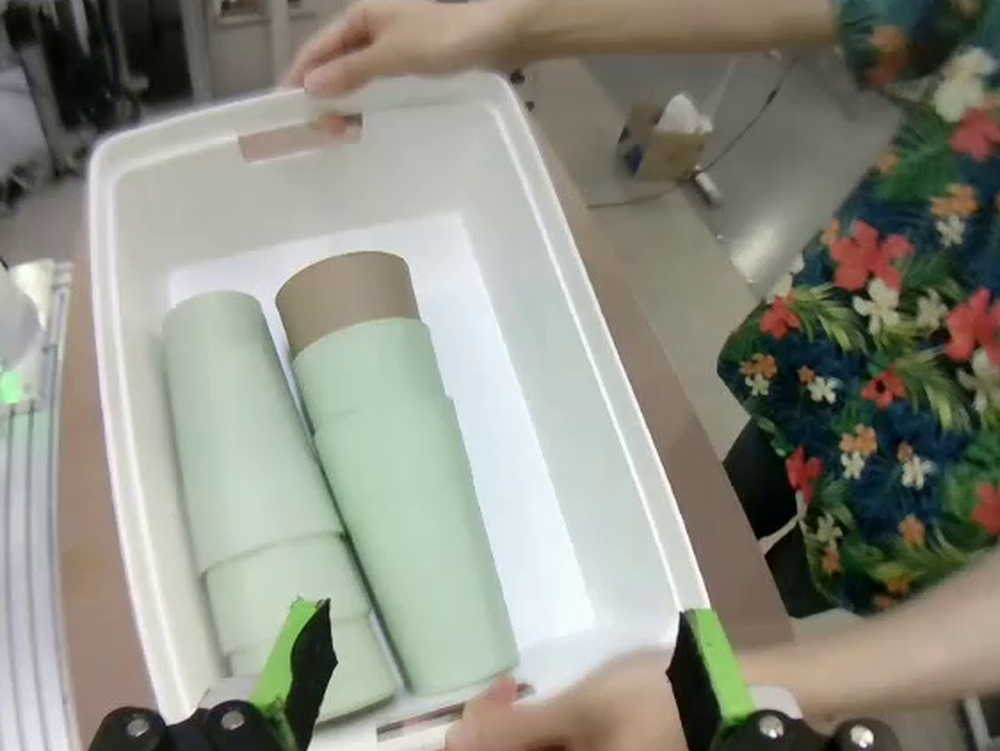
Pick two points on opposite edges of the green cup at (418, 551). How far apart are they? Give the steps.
Physical size ≈ 14.2 cm
Endpoints: (380, 408), (455, 690)
Size in the image = √((455 - 380)² + (690 - 408)²) = 292 px
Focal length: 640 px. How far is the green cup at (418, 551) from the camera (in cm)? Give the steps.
Depth = focal length · physical size / size in the image = 640 · 14.2 / 292 = 31.1 cm
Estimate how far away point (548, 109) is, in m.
2.44
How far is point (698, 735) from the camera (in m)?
0.10
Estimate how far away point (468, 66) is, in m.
0.34
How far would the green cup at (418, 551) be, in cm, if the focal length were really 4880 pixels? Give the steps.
Depth = focal length · physical size / size in the image = 4880 · 14.2 / 292 = 237.3 cm
